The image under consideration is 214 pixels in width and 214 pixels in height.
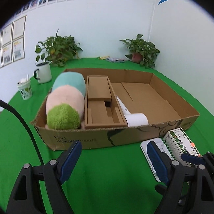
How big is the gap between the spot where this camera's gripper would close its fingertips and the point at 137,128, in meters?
0.077

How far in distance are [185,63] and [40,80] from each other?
1063 mm

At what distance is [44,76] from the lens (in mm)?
465

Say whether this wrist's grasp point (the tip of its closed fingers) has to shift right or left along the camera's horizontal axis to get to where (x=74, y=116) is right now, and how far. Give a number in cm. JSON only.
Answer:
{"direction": "left", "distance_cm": 6.5}

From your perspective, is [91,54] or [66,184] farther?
[91,54]

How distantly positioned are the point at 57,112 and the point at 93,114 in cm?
10.4

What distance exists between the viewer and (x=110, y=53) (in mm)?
1163

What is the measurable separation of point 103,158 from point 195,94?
2.648 feet

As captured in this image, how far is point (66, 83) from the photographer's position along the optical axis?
0.712 feet

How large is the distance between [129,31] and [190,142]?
1329mm

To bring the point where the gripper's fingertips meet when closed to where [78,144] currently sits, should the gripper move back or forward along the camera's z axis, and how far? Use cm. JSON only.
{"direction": "back", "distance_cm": 2.6}

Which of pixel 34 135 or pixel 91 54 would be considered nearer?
pixel 34 135

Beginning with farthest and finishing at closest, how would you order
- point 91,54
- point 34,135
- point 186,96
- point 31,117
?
point 91,54 → point 186,96 → point 31,117 → point 34,135

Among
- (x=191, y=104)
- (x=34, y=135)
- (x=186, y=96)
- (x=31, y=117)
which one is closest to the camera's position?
(x=34, y=135)

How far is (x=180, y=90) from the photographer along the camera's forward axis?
2.032 feet

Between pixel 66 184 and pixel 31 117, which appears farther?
pixel 31 117

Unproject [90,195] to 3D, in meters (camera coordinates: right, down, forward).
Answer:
(-0.034, 0.155, 0.126)

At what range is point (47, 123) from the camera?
159mm

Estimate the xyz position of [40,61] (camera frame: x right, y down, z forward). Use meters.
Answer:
(-0.741, -0.509, 0.860)

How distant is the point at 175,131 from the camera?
22.3 cm

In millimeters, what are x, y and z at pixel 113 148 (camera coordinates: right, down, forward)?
(15, 94, 216)

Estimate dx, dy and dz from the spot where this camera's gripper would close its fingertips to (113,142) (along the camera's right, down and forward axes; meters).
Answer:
(0.003, 0.030, 0.076)

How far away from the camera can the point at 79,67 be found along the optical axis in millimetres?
730

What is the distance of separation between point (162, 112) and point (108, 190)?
31.7cm

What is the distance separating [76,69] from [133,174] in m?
0.443

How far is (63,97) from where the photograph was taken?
18.0cm

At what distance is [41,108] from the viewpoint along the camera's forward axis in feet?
0.603
